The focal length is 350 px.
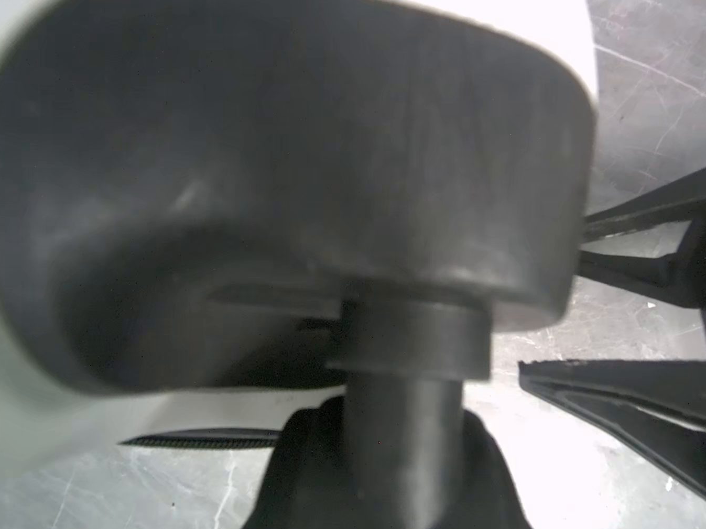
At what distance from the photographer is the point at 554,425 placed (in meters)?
0.230

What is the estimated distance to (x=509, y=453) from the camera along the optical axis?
228 mm

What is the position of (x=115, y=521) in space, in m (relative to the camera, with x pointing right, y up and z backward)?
(-0.143, -0.147, -0.229)

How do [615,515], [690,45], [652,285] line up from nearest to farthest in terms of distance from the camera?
[652,285]
[615,515]
[690,45]

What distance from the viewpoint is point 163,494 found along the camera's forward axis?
23.1 centimetres

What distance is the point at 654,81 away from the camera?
283 mm

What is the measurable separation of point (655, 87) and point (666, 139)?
4.7cm

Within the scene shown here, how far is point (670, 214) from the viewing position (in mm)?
120

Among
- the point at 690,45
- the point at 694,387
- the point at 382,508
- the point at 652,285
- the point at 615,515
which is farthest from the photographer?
the point at 690,45

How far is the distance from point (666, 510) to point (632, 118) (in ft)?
0.921

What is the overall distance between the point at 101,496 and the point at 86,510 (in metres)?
0.011

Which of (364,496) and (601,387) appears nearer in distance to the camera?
(364,496)

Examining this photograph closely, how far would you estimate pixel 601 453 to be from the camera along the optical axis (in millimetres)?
225

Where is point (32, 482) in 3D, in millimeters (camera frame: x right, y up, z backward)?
(-194, -125, -235)

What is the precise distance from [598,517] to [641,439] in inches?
6.47

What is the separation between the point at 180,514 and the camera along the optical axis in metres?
0.228

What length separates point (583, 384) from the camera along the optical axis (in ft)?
0.335

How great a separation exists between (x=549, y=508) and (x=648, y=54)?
1.180 ft

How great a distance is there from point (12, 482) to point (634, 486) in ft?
1.308

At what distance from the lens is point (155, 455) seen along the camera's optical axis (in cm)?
23.6

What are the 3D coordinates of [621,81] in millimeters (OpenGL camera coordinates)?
(234, 149, -284)

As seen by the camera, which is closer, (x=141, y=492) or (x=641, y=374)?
(x=641, y=374)
